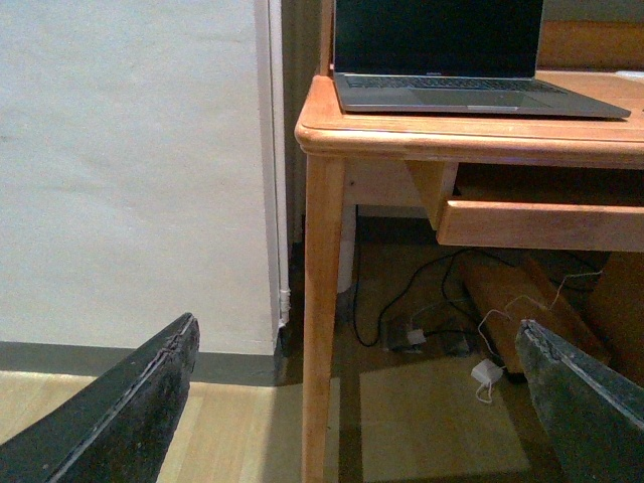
### Guess how far the spot at <481, 148> is from the lens.
It's about 35 cm away.

### camera to the spot at <50, 426> distance pls
Approximately 6 cm.

### What is the direct line distance between the spot at <368, 359> and the spot at <327, 150>?
About 85 cm, straight-line.

### In this picture, how far from the camera is the spot at <368, 359>?
111 cm.

### Estimate depth: the spot at <327, 150>.
It's roughly 36 cm from the lens.

### closer to camera: the spot at <279, 411> or the spot at <527, 283>?
The spot at <279, 411> is closest.

### Judge whether the spot at <467, 288> lies more than 80 cm away from the camera. Return a boolean.
true

